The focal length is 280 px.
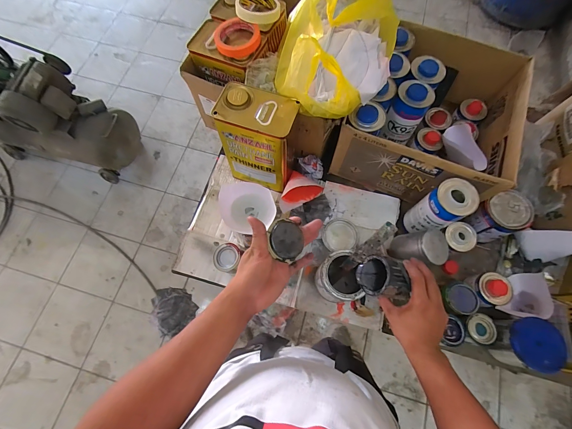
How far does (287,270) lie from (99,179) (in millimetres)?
1503

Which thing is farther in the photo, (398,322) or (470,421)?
(398,322)

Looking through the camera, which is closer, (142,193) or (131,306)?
(131,306)

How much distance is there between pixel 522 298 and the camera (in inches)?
26.74

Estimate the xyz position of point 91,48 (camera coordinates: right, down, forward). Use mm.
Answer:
(-1292, -1105, 1838)

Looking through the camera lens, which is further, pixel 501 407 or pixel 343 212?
pixel 501 407

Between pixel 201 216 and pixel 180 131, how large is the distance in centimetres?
112.2

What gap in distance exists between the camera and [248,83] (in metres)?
0.61

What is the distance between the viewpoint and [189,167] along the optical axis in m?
1.56

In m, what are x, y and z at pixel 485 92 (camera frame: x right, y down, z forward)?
(0.541, -0.331, 0.750)

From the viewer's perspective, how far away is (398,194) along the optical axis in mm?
757

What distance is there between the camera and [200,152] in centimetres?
159.5

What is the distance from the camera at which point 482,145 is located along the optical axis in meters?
0.75

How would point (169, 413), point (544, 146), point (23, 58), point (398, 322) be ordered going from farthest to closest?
point (23, 58)
point (544, 146)
point (398, 322)
point (169, 413)

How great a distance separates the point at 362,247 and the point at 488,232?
0.35 m

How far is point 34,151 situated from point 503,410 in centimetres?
259.2

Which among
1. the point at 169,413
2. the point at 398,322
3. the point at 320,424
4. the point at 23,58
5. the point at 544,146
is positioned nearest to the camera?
the point at 320,424

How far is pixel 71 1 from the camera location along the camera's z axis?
2.01 meters

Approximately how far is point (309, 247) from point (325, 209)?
0.11 m

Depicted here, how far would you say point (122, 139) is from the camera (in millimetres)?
1295

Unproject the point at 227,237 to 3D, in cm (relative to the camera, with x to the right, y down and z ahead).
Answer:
(-15.4, 6.1, 72.5)

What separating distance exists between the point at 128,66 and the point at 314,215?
1869 millimetres

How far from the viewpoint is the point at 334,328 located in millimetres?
1259
